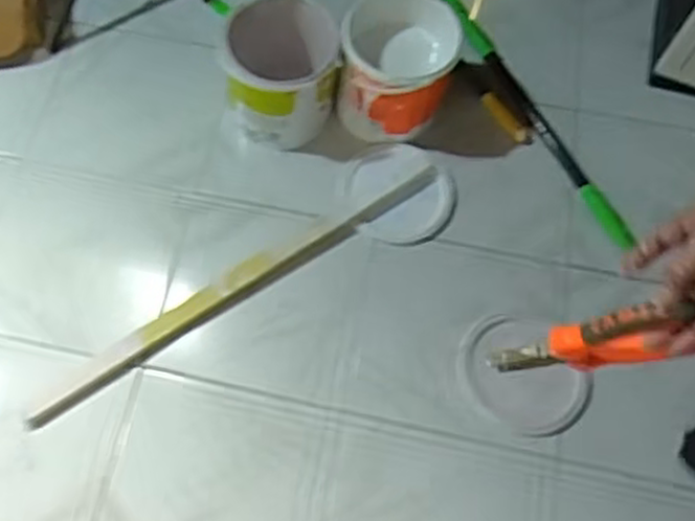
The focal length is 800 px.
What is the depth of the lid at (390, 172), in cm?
130.1
